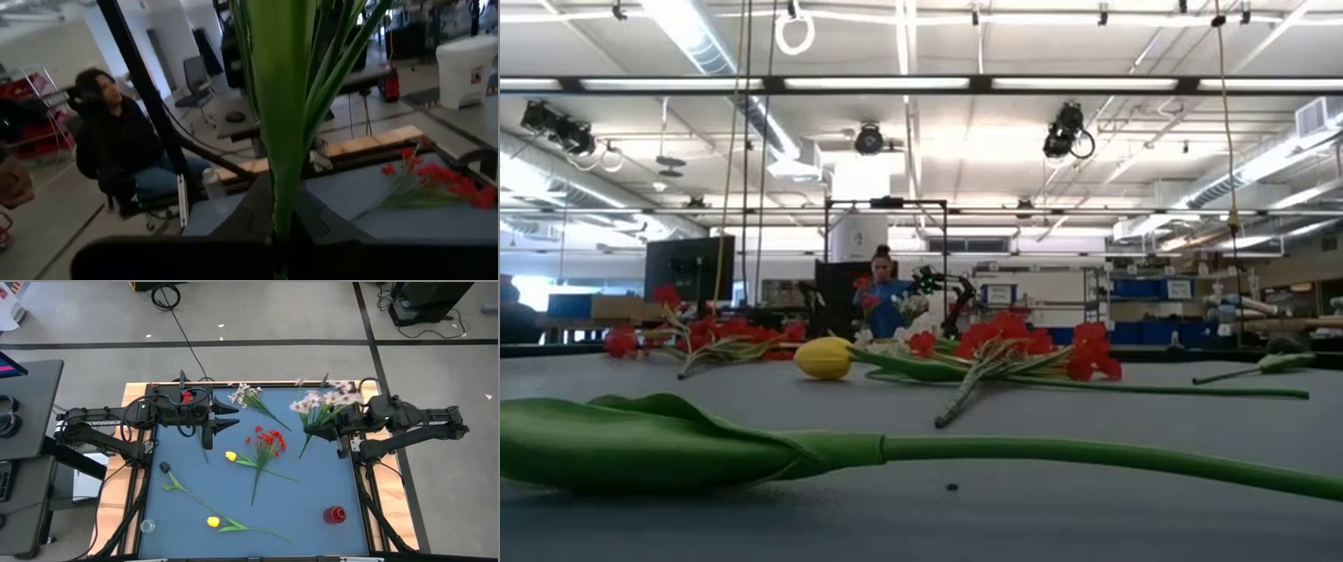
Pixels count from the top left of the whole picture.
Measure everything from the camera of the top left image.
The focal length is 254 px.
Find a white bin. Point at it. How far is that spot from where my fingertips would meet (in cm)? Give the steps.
Where the fingertips would meet: pixel (275, 184), depth ≈ 10.9 cm
White bin: pixel (466, 66), depth ≈ 237.0 cm
Ahead = object depth - fingertip depth = 237.0 - 10.9 = 226.1 cm
Right of the fingertips ≈ 202.7 cm
Down from the fingertips ≈ -72.9 cm
Distance = √(ahead² + right² + down²) = √(226.1² + 202.7² + (-72.9)²) = 312.3 cm
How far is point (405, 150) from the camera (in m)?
0.73
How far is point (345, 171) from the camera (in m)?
0.74
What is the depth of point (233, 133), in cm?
111.6
